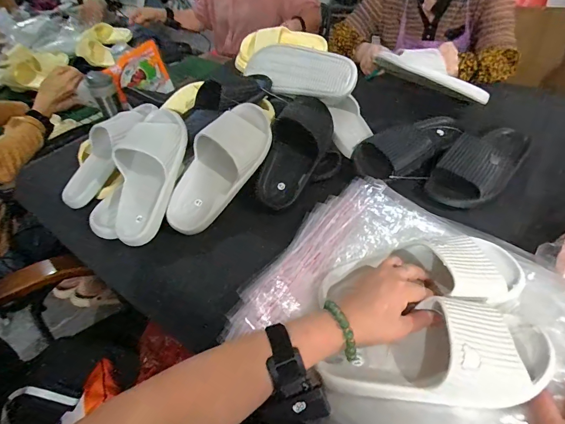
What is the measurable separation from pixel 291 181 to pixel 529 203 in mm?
419

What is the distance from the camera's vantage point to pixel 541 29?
1830 millimetres

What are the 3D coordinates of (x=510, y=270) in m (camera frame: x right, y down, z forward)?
(0.304, 0.078, 0.454)

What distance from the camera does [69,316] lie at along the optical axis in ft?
4.654

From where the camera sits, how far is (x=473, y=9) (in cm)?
98.7

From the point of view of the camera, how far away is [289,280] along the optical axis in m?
0.467

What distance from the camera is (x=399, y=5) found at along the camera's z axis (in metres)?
1.114

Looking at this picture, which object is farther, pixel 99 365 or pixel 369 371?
pixel 99 365

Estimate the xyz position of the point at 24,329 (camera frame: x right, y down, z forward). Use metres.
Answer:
(-1.060, 0.482, 1.416)

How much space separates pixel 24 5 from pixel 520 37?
2956mm

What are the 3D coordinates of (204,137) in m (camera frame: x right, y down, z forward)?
(-0.137, -0.132, 0.605)

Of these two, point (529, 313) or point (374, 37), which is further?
point (374, 37)

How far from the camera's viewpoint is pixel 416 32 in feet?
3.598

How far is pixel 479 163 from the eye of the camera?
0.604 meters

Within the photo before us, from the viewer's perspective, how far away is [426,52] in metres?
0.730

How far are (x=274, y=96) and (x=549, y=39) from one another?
1.934 meters

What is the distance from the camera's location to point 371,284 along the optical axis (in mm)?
401

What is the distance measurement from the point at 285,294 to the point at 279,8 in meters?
1.457

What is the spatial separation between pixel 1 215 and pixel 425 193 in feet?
3.717

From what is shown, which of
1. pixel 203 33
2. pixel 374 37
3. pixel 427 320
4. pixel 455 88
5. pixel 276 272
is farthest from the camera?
pixel 203 33

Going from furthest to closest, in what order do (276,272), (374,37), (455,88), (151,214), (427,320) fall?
1. (374,37)
2. (455,88)
3. (151,214)
4. (276,272)
5. (427,320)

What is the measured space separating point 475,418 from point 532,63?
2233mm

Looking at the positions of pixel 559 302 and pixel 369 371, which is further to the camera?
pixel 559 302
